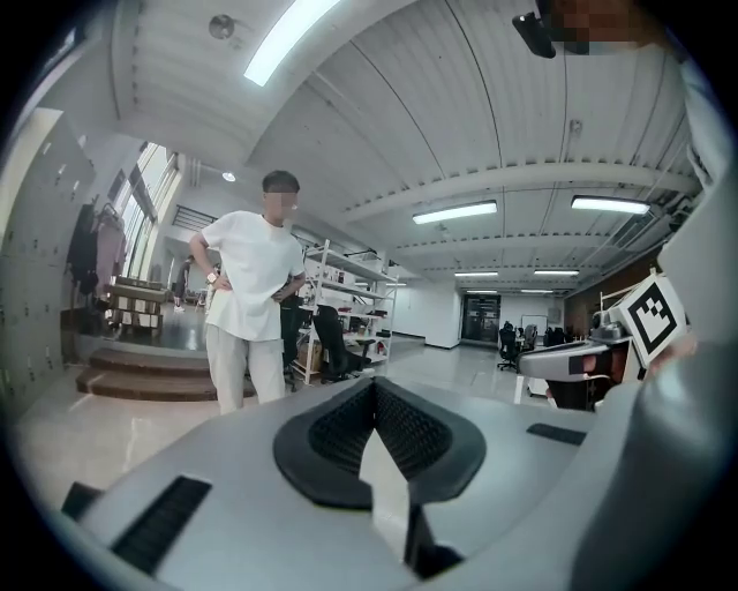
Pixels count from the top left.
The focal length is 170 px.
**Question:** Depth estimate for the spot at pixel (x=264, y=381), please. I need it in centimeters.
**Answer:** That's 71 cm.

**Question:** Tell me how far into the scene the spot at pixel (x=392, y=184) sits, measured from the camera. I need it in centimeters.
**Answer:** Looks like 225 cm.

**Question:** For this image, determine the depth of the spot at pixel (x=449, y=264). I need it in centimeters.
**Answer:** Around 519 cm.

